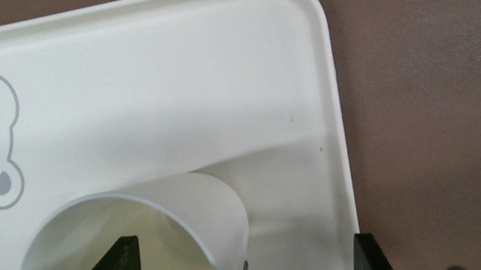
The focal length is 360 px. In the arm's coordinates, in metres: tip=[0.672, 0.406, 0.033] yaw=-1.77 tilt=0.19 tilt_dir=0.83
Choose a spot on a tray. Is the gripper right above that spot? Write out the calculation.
Tray: pixel (206, 78)
Spot straight below the gripper: (246, 240)
Offset right in the image ≈ -0.028 m
Offset up in the image ≈ 0.076 m
Image right, in the arm's axes = (cos(yaw), sin(yaw)) = (cos(-1.77), sin(-1.77)) = (-0.198, -0.980)
Image up, in the arm's axes = (-sin(yaw), cos(yaw)) = (0.980, -0.198)
Move = offset right * image right + offset up * image up = -0.028 * (-0.198, -0.980) + 0.076 * (0.980, -0.198) = (0.080, 0.012) m
Target = tip + move = (0.672, 0.406) + (0.080, 0.012) = (0.752, 0.418) m
Distance to move = sqrt(0.080^2 + 0.012^2) = 0.081 m
Lined up (within 0.02 m)? 0.081 >= 0.02, so no
